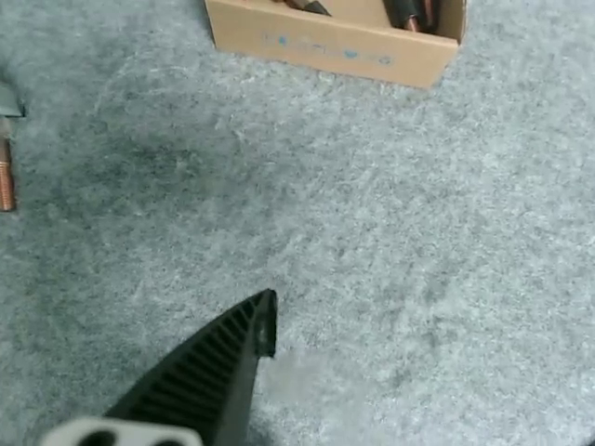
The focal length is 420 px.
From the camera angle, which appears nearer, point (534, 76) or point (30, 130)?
point (30, 130)

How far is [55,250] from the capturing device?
255mm

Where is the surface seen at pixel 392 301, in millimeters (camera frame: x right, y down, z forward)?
(54, 50, 268)

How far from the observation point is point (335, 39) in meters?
0.26

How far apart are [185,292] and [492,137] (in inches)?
9.14

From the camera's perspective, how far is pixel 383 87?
29.5 cm

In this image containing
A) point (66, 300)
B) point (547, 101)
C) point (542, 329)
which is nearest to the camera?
point (66, 300)

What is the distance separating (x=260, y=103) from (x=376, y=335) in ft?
0.56

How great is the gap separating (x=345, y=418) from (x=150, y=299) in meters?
0.14

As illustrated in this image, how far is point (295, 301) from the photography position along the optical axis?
0.862ft

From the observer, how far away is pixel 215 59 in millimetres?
287

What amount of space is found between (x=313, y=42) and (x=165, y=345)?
8.14 inches

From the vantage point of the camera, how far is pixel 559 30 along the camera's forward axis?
0.32 metres

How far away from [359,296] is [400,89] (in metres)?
0.15

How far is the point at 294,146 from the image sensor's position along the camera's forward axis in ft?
0.92

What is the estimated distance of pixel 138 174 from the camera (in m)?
0.27

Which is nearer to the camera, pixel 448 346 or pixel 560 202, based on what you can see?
pixel 448 346

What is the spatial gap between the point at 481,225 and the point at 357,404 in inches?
5.58

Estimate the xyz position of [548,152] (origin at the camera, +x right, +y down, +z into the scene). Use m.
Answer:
(0.170, -0.050, 0.298)

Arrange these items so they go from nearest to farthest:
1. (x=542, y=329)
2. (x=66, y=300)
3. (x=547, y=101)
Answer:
(x=66, y=300), (x=542, y=329), (x=547, y=101)

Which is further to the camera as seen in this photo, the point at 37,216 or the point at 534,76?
the point at 534,76

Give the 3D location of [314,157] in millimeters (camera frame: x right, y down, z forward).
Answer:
(4, -44, 280)

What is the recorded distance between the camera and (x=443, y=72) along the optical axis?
301 millimetres
